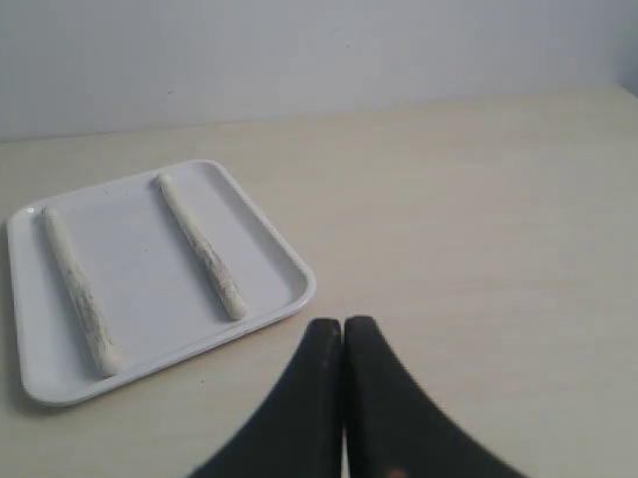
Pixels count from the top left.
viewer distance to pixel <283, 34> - 63.1 cm
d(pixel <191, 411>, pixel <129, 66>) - 43.7 cm
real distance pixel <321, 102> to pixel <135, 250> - 31.1 cm
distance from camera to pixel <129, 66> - 64.0 cm
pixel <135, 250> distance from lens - 48.2 cm
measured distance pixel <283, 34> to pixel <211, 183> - 19.9 cm
